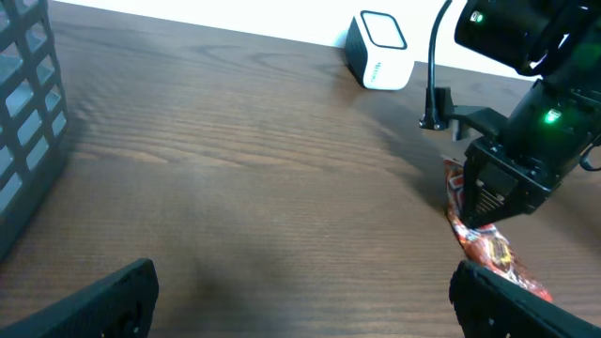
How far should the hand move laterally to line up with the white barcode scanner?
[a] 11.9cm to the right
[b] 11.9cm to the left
a
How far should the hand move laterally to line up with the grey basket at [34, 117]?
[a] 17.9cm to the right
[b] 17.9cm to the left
b
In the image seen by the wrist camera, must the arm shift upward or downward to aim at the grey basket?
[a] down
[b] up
b
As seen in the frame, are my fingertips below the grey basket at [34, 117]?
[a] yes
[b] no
a
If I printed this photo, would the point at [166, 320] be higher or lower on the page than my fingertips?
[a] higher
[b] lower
b
